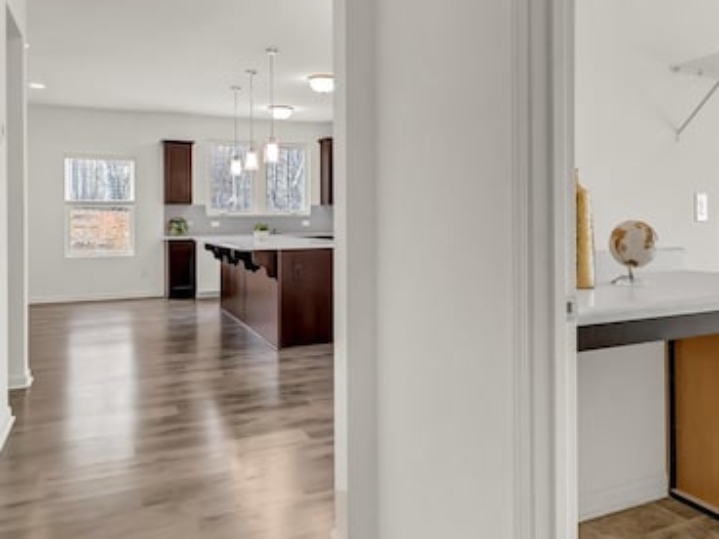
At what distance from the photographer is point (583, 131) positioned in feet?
7.37

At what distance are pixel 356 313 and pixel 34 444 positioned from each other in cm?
220

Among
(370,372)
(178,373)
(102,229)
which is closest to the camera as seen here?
(370,372)

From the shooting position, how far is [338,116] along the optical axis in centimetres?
199

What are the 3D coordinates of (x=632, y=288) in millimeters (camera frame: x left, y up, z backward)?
(-910, -61, -2038)

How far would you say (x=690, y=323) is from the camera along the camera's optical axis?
179cm

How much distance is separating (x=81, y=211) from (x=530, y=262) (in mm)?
8741

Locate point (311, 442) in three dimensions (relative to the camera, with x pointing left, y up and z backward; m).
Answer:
(0.23, -0.86, -3.23)

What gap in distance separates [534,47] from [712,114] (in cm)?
173

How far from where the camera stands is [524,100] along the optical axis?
51.0 inches

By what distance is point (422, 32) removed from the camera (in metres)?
1.68

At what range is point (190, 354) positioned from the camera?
211 inches

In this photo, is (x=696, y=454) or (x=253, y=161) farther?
(x=253, y=161)

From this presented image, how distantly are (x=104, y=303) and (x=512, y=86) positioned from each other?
8.28m

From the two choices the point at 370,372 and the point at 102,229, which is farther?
the point at 102,229

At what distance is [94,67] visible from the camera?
6.48 m

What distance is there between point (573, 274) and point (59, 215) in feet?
28.6

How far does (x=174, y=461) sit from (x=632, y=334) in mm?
2205

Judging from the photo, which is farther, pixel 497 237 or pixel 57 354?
pixel 57 354

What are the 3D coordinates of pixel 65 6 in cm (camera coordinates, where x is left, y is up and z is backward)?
(211, 191, -464)

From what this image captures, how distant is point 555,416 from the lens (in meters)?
1.31

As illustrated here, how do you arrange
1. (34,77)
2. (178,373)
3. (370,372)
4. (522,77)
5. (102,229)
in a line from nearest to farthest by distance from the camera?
1. (522,77)
2. (370,372)
3. (178,373)
4. (34,77)
5. (102,229)

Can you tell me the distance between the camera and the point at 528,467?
4.36 ft
